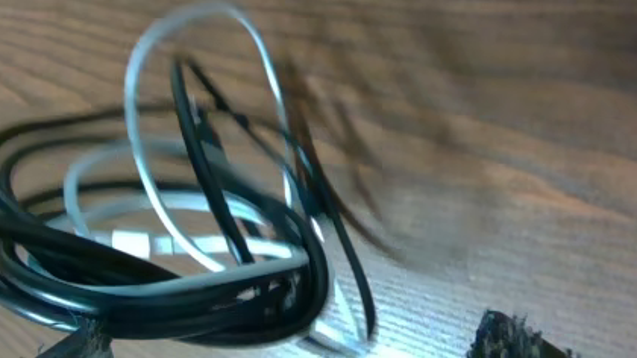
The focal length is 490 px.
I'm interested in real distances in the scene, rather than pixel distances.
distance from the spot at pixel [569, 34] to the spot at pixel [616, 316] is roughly 11 cm
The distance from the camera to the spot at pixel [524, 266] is 21 cm.
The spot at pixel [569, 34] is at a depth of 21 cm.
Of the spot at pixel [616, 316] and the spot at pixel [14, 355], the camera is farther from the spot at pixel [14, 355].
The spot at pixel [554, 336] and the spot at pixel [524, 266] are 3 cm apart.
